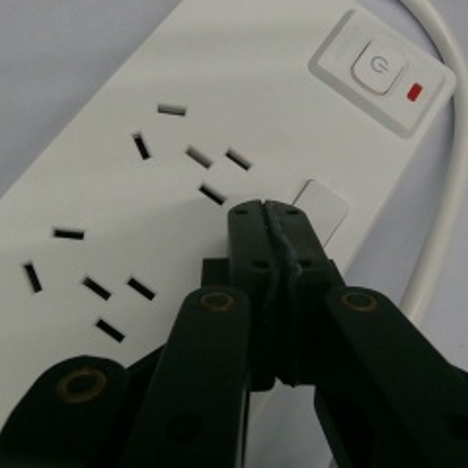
Q1. What is the distance between the camera and the power strip in centimeters? No need to be exact. Number only.
A1. 12

Q2. What is the distance between the camera and the switch at 379,65 in centimeters? No need to be exact. Number only.
A2. 13

